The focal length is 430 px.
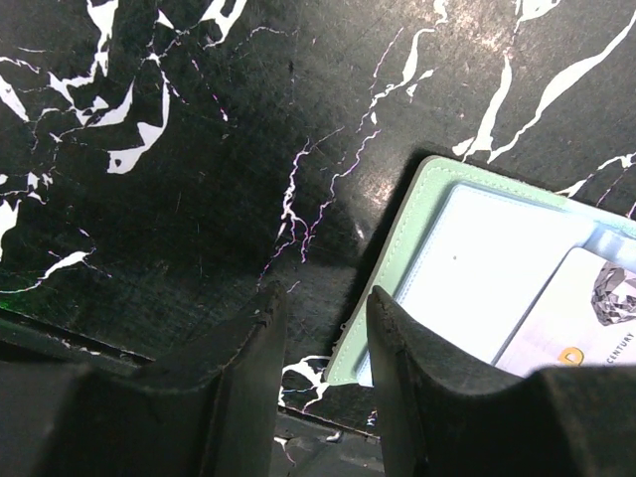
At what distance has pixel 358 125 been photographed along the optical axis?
0.135 m

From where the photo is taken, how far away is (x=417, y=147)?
0.458ft

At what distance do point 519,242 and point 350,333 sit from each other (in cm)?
7.3

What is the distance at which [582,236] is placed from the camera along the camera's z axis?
15.8 cm

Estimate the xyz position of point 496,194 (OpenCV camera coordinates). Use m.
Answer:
(0.062, -0.015, 0.147)

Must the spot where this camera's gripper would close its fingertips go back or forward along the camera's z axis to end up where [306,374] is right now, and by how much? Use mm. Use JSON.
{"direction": "forward", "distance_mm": 38}

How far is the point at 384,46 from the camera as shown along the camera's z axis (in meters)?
0.124

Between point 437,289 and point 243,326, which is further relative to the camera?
point 437,289

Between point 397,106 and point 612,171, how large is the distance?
8.5cm

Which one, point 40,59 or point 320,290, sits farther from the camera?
point 320,290

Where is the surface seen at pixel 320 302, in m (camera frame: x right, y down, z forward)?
(0.001, 0.025, 0.168)

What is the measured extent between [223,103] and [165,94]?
0.054 ft

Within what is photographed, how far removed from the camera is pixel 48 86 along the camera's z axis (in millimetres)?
123

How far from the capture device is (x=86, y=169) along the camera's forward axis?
135 millimetres

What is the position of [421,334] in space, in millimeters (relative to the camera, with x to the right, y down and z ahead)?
(24, 22, 98)

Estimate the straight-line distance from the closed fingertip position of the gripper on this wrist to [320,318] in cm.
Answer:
2.7

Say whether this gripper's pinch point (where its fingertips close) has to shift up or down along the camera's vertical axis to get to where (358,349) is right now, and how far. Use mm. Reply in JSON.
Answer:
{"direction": "down", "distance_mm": 27}

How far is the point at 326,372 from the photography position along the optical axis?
0.182 meters

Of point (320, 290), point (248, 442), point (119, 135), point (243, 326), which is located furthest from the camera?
point (320, 290)

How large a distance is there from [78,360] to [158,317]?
4.0cm

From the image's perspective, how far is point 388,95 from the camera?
0.429 ft

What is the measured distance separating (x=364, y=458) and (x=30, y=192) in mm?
196

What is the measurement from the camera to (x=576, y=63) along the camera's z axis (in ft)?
0.426

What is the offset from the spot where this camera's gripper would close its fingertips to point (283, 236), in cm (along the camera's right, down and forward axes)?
(-1.4, -2.0, 0.3)

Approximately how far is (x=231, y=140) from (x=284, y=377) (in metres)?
0.106

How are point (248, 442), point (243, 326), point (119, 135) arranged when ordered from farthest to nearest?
point (119, 135) > point (243, 326) > point (248, 442)
